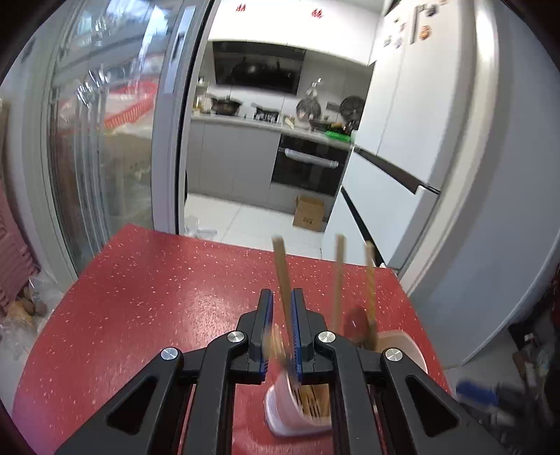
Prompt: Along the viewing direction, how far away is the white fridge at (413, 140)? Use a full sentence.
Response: The photo places the white fridge at (413, 140) at a depth of 55.3 centimetres.

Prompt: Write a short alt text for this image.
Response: A black gripper reaches toward a white container of utensils on a red tablecloth, with a kitchen behind.

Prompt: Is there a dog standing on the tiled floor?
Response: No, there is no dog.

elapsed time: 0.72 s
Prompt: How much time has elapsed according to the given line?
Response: The elapsed time is 0.72 s.

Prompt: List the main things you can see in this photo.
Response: Red tablecloth, white container with sticks, black gripper, fridge, oven, glass door, cardboard box

